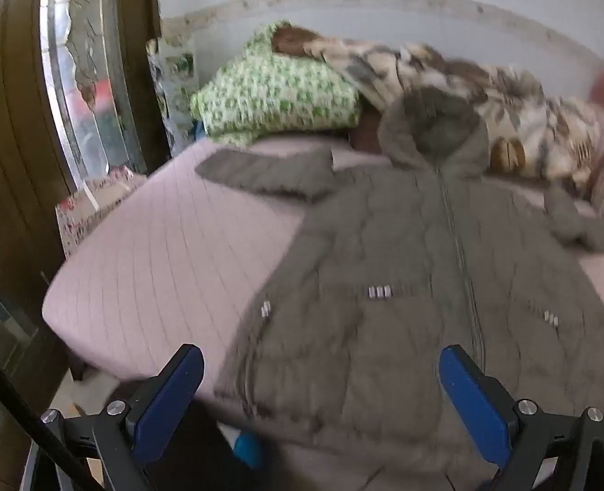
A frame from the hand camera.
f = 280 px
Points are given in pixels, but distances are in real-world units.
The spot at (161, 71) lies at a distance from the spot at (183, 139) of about 12.3 inches.
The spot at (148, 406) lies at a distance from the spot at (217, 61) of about 51.6 inches.
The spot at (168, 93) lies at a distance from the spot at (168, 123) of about 5.2 inches.
